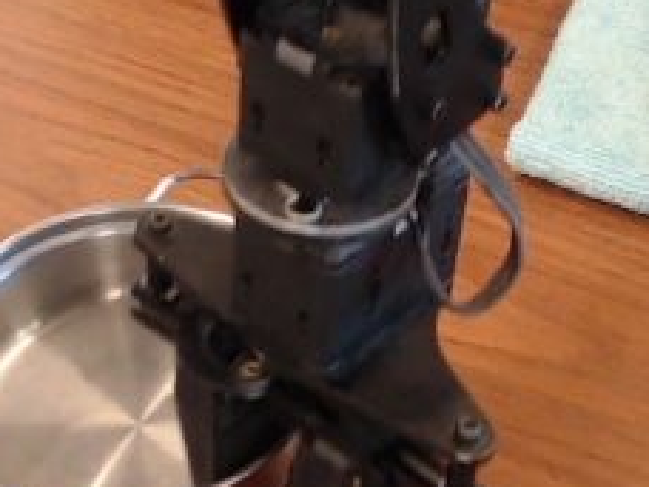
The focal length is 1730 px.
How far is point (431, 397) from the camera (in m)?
0.36
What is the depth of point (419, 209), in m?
0.36
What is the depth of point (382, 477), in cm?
37.3
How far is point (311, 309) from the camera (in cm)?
35.0
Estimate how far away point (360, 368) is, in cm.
36.6
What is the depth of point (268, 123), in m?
0.33
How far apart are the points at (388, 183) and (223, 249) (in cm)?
6.1
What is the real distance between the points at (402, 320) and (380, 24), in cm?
8.0
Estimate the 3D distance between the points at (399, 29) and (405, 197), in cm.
4.9
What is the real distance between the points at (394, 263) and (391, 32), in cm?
5.9
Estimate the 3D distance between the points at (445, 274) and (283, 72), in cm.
8.1
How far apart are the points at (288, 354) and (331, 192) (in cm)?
4.8
